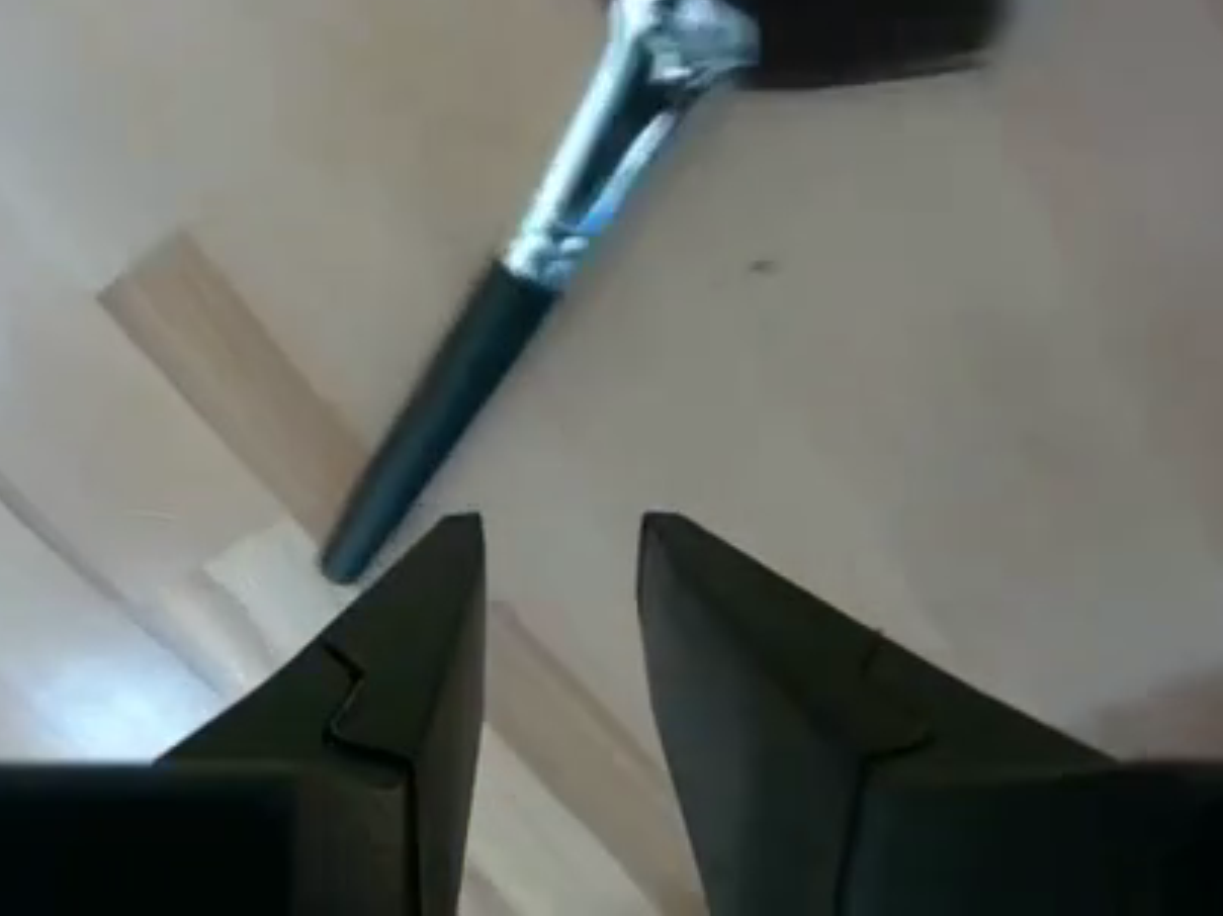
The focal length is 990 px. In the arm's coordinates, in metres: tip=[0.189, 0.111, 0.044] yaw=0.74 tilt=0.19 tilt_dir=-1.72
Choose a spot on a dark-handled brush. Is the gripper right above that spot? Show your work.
Dark-handled brush: pixel (499, 323)
Spot straight below the gripper: (594, 318)
Offset right in the image ≈ -0.016 m
Offset up in the image ≈ -0.001 m
Image right, in the arm's axes = (cos(yaw), sin(yaw)) = (cos(0.74), sin(0.74)) = (0.738, 0.674)
Image up, in the arm's axes = (-sin(yaw), cos(yaw)) = (-0.674, 0.738)
Move = offset right * image right + offset up * image up = -0.016 * (0.738, 0.674) + (-0.001) * (-0.674, 0.738) = (-0.011, -0.012) m
Target = tip + move = (0.189, 0.111) + (-0.011, -0.012) = (0.178, 0.099) m
Length of the move = sqrt((-0.011)^2 + (-0.012)^2) = 0.016 m
Lined up (within 0.02 m)? 0.016 < 0.02, so yes
